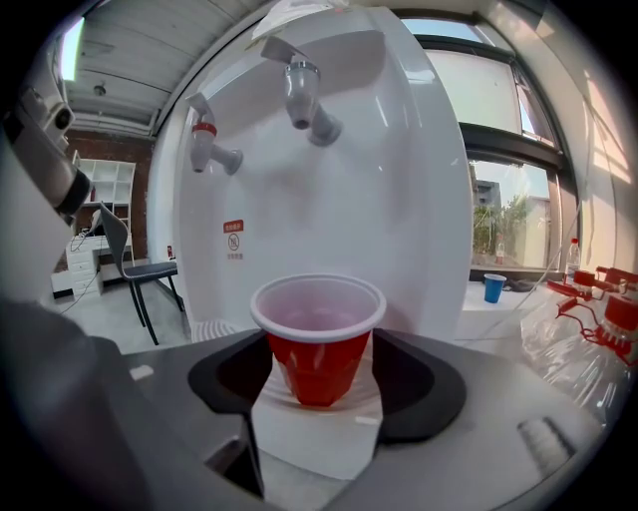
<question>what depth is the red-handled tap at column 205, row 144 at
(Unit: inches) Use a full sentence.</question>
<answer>The red-handled tap at column 205, row 144 sits 3.9 inches from the camera.</answer>
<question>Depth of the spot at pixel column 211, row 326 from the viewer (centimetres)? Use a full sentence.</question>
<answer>The spot at pixel column 211, row 326 is at a depth of 16.1 centimetres.</answer>
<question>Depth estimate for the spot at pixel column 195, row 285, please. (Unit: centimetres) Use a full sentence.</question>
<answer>From the lens, the spot at pixel column 195, row 285 is about 16.1 centimetres away.</answer>
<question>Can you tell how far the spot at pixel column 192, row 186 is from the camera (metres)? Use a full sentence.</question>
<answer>Along the camera's viewing axis, the spot at pixel column 192, row 186 is 0.148 metres out.</answer>
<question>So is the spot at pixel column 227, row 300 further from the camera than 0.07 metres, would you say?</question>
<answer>yes</answer>
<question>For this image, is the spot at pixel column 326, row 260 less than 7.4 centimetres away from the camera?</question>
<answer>no</answer>
